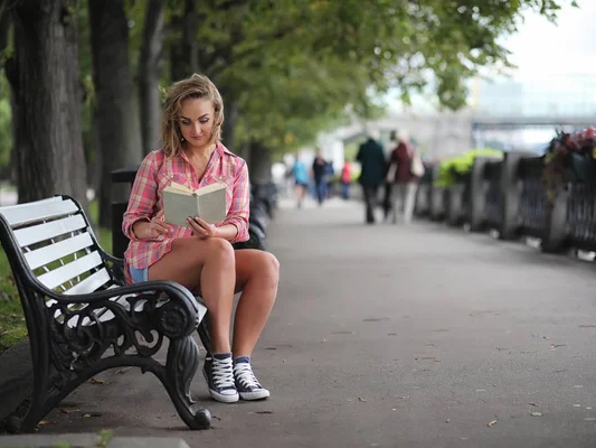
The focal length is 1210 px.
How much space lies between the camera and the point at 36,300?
5.05 metres

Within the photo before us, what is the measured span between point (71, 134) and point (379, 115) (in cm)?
2980

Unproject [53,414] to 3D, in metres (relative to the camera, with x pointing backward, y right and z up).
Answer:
(-5.46, -1.10, -0.86)

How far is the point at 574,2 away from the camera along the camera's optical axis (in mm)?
12762

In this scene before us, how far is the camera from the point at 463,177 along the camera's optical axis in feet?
79.2

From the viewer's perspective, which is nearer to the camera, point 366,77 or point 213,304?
point 213,304

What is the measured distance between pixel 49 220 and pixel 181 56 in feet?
49.9

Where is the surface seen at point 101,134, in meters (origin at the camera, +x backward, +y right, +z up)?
(-17.85, -2.90, 1.31)

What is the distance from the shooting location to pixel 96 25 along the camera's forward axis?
56.6 feet

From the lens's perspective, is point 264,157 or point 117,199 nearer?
point 117,199

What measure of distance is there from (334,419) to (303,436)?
1.21ft

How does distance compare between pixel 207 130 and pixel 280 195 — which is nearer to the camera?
pixel 207 130

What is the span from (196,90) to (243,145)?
152 feet

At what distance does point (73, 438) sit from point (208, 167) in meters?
1.97

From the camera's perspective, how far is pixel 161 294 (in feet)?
17.4

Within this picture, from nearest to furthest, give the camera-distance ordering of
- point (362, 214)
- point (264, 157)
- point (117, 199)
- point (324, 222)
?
1. point (117, 199)
2. point (324, 222)
3. point (362, 214)
4. point (264, 157)

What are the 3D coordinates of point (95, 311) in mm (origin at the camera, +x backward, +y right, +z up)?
(-5645, -944, -409)

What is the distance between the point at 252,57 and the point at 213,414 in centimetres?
2213

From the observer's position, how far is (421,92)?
28528 millimetres

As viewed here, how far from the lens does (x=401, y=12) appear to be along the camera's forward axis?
1752cm

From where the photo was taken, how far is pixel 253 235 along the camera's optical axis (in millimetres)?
8639

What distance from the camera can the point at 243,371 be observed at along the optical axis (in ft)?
19.1

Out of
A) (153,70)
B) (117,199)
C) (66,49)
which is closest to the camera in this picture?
(66,49)
